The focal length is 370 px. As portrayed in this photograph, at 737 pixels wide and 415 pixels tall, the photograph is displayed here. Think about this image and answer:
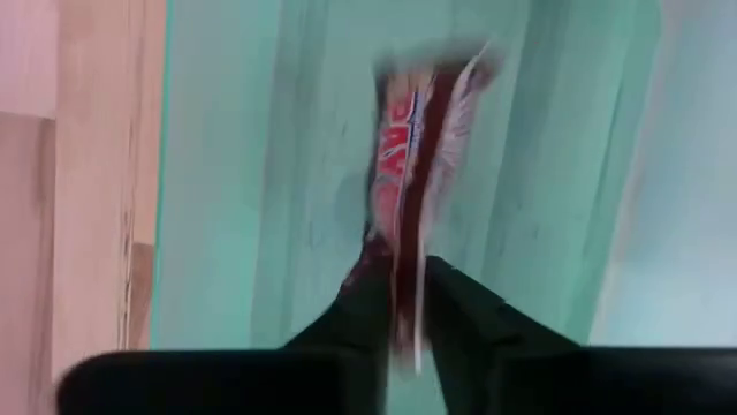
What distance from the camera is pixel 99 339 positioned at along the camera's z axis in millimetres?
202

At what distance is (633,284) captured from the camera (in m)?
0.174

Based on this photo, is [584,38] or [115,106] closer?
[584,38]

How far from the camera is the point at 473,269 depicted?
179mm

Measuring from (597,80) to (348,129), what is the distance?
0.112 meters

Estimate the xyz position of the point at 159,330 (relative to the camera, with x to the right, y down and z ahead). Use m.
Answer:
(-0.116, 0.065, 0.197)

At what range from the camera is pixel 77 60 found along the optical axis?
181mm

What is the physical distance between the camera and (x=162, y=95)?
0.180m

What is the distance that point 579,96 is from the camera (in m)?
0.164

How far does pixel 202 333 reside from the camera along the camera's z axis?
19.5 centimetres

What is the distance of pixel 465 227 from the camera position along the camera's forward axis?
0.580 ft

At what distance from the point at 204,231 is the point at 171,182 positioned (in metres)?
0.029

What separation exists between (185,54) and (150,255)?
10.2 cm

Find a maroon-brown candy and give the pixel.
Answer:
(413,163)

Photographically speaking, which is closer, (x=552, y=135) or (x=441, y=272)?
(x=441, y=272)

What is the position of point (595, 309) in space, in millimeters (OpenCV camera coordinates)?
(105, 49, 177)

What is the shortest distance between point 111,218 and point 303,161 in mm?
106

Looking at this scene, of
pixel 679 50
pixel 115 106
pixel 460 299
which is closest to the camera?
pixel 460 299
